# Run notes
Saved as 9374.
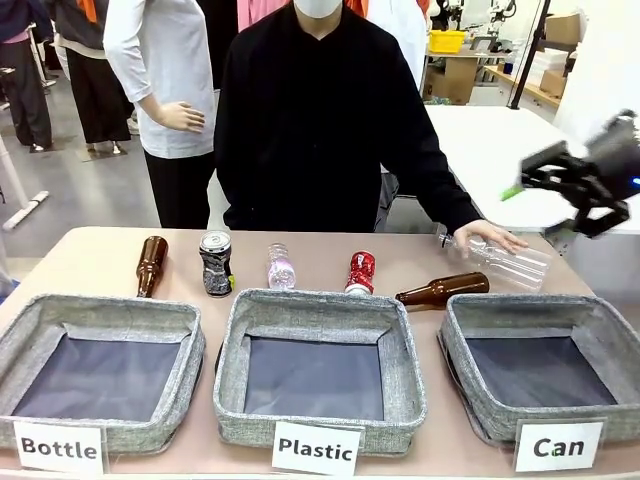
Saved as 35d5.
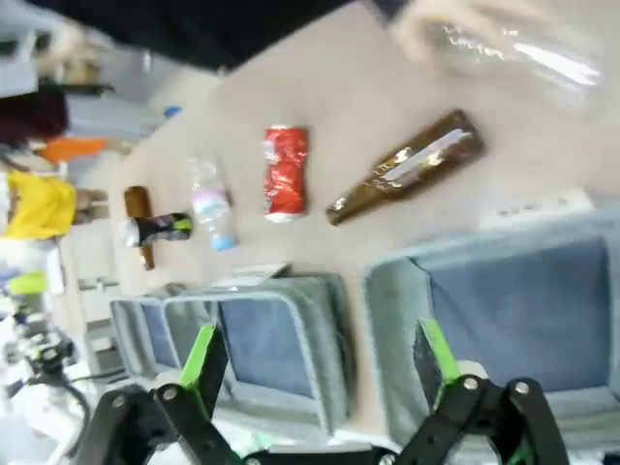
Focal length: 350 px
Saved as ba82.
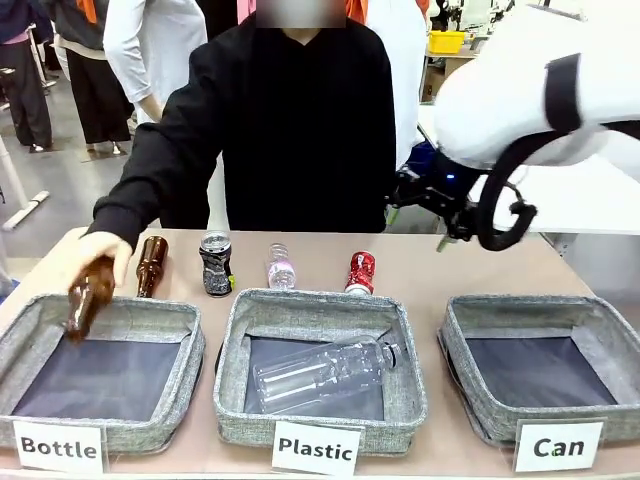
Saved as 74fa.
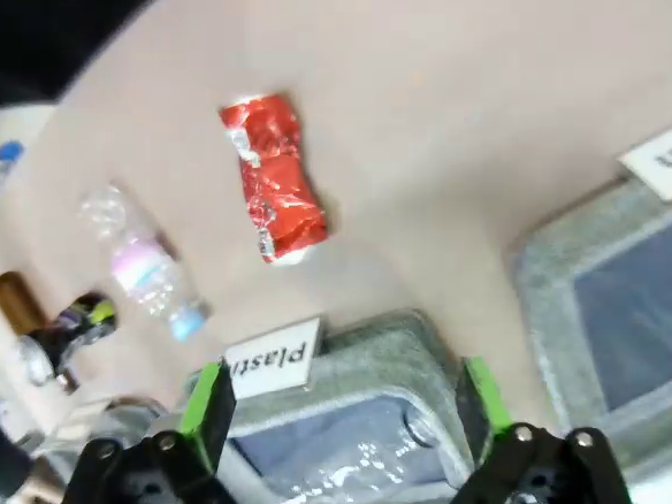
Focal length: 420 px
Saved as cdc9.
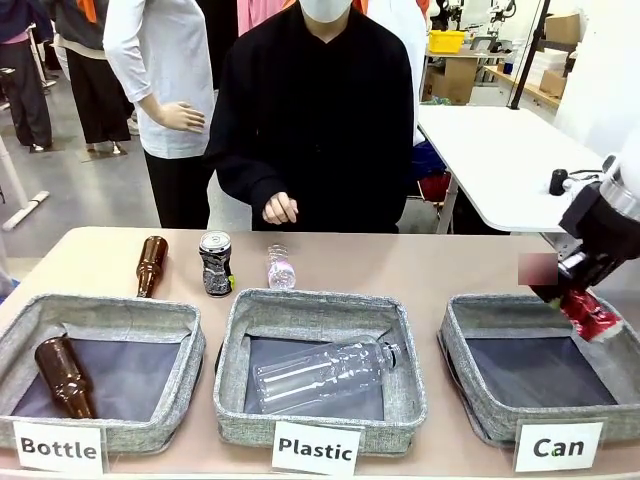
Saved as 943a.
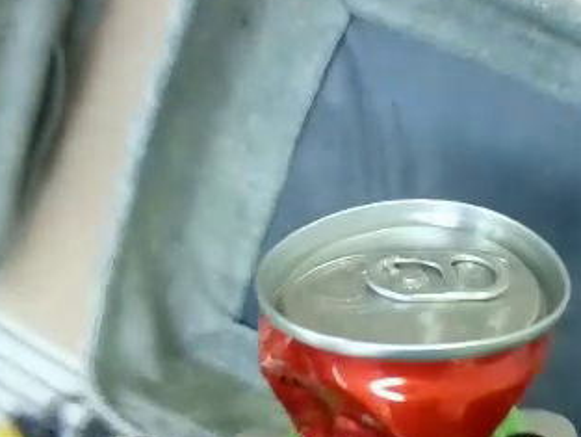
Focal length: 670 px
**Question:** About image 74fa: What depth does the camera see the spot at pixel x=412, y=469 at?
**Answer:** Measured from the camera, the spot at pixel x=412, y=469 is 0.379 metres away.

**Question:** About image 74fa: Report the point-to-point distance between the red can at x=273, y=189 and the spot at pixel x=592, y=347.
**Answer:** The Euclidean distance from the red can at x=273, y=189 to the spot at pixel x=592, y=347 measures 0.288 metres.

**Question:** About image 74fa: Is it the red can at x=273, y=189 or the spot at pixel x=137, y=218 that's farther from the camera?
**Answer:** As for the red can at x=273, y=189 and the spot at pixel x=137, y=218, the farther away is the spot at pixel x=137, y=218.

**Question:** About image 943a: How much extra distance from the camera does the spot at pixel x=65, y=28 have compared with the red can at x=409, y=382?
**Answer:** The depth of the spot at pixel x=65, y=28 exceeds that of the red can at x=409, y=382 by 0.191 metres.

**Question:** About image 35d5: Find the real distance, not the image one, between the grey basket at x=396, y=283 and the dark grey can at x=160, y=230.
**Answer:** distance from the grey basket at x=396, y=283 to the dark grey can at x=160, y=230 is roughly 0.433 metres

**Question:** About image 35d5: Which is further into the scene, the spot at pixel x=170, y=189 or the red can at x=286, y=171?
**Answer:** Looking at the spot at pixel x=170, y=189 and the red can at x=286, y=171, the one further back is the spot at pixel x=170, y=189.

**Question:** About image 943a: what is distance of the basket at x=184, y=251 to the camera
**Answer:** The basket at x=184, y=251 appears at a camera distance of 0.316 metres.

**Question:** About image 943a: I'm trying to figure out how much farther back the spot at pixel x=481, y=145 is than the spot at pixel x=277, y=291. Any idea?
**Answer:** With the spot at pixel x=277, y=291 set to zero depth, the spot at pixel x=481, y=145 sits at 0.158 metres.

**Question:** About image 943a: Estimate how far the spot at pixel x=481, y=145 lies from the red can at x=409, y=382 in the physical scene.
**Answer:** The straight-line distance between the red can at x=409, y=382 and the spot at pixel x=481, y=145 is 0.196 metres.

